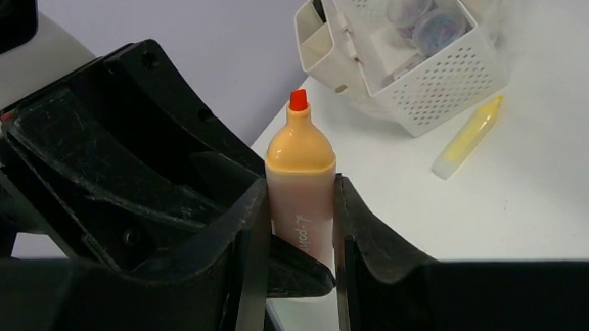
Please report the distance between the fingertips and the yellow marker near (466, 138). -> 31.4 centimetres.
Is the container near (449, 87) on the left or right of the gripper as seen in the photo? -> Right.
